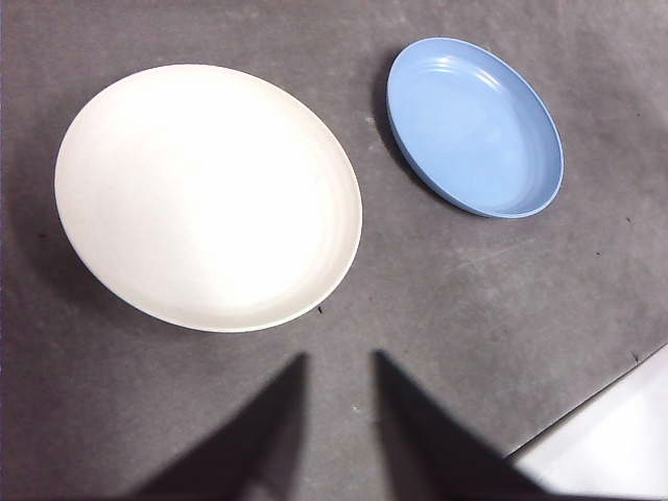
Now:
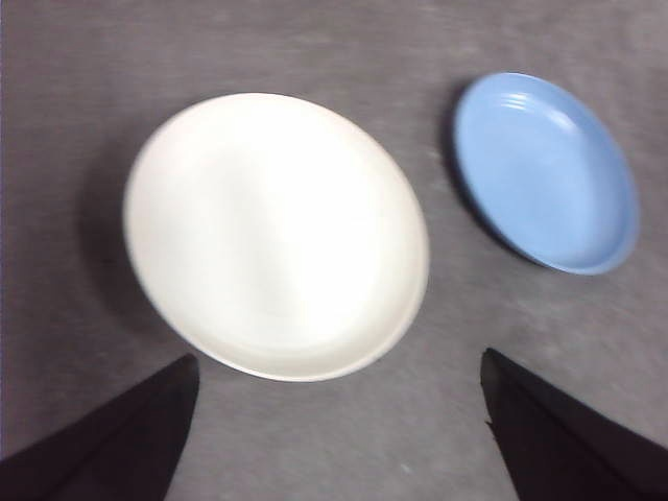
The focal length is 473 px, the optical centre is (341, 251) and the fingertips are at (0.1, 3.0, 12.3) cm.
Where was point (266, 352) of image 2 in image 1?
[208, 310]
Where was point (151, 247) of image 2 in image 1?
[82, 217]
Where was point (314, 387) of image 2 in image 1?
[261, 342]
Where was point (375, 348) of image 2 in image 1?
[316, 298]
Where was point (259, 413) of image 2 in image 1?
[205, 370]
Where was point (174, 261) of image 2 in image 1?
[109, 230]
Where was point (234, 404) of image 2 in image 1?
[179, 362]
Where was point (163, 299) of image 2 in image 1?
[99, 266]
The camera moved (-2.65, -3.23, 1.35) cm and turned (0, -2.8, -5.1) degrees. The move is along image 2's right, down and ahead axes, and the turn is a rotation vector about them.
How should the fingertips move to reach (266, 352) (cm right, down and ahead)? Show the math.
Match in image 1: (208, 310)
Lens distortion: small
Without the rotation = (208, 310) rotated by (0, 2.8, 5.1) degrees = (228, 298)
Shift in y = 298 − 352 = -54 px
Pixels from centre = 298 − 251 = 47 px
Depth = (focal length × move down − pixels from centre × move ahead) ÷ shift = (473 × (-3.23) − 47 × 1.35) ÷ (-54) = (-1527.79 − 63.45) ÷ (-54) = -1591.24 ÷ (-54) = 29.5 cm
Right of the camera = (x − centre x) × depth ÷ focal length = (266 − 341) × 29.5 ÷ 473 = -4.7 cm
Down from the camera = (y − centre y) × depth ÷ focal length = (352 − 251) × 29.5 ÷ 473 = 6.3 cm
Offset = (right, down, depth) − fingertips = (-4.7, 6.3, 29.5) − (0.1, 3.0, 12.3) = (-4.8, 3.3, 17.2) cm
Between the fingers? no
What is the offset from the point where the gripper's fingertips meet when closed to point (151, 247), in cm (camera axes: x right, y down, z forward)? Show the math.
Match in image 1: (82, 217)
Lens distortion: small
Without the rotation = (82, 217) rotated by (0, 2.8, 5.1) degrees = (115, 197)
Shift in y = 197 − 247 = -50 px
Pixels from centre = 197 − 251 = -54 px
Depth = (focal length × move down − pixels from centre × move ahead) ÷ shift = (473 × (-3.23) − (-54) × 1.35) ÷ (-50) = (-1527.79 − (-72.9)) ÷ (-50) = -1454.89 ÷ (-50) = 29.1 cm
Right of the camera = (x − centre x) × depth ÷ focal length = (151 − 341) × 29.1 ÷ 473 = -11.7 cm
Down from the camera = (y − centre y) × depth ÷ focal length = (247 − 251) × 29.1 ÷ 473 = -0.2 cm
Offset = (right, down, depth) − fingertips = (-11.7, -0.2, 29.1) − (0.1, 3.0, 12.3) = (-11.8, -3.2, 16.8) cm
Between the fingers? no
